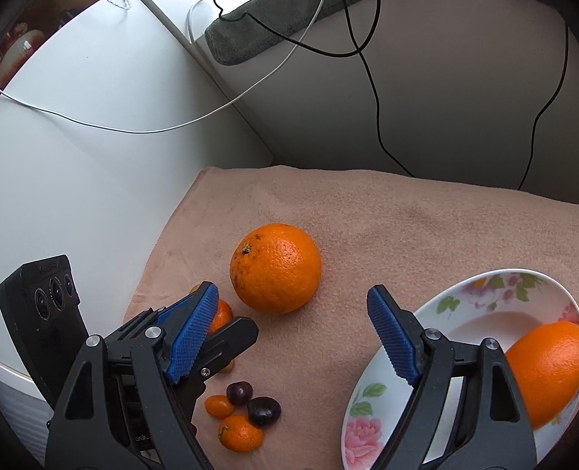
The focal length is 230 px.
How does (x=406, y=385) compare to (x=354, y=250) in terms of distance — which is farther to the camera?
(x=354, y=250)

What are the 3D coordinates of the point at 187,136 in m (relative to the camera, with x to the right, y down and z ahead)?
(-0.172, -0.163, 0.332)

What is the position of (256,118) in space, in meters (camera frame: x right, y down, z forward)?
(-0.063, -0.225, 0.399)

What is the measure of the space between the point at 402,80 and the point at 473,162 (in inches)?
6.41

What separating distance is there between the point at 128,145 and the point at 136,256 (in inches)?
6.65

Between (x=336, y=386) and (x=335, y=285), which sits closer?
(x=336, y=386)

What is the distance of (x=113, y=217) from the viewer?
25.8 centimetres

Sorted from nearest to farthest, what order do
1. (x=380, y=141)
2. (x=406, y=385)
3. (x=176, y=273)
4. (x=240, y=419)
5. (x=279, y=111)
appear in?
(x=406, y=385) → (x=240, y=419) → (x=176, y=273) → (x=380, y=141) → (x=279, y=111)

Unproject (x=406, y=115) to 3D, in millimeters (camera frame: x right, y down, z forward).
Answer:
(156, -157, 246)

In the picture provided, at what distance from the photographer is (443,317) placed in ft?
0.349

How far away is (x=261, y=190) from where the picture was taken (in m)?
0.267

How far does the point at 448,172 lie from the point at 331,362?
1.064 feet

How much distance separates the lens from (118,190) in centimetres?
25.8

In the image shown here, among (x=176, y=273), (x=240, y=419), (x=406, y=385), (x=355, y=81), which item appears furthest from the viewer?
(x=176, y=273)

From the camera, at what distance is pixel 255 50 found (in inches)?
9.76

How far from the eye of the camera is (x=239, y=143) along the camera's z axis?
1.397ft

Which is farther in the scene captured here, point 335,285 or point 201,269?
point 201,269

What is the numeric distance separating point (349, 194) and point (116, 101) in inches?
13.42

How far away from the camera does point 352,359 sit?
0.142 metres

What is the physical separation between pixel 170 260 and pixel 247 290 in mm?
201

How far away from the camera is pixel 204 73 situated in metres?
0.318

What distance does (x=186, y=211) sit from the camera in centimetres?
33.2

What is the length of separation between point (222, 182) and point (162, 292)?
7.10 inches
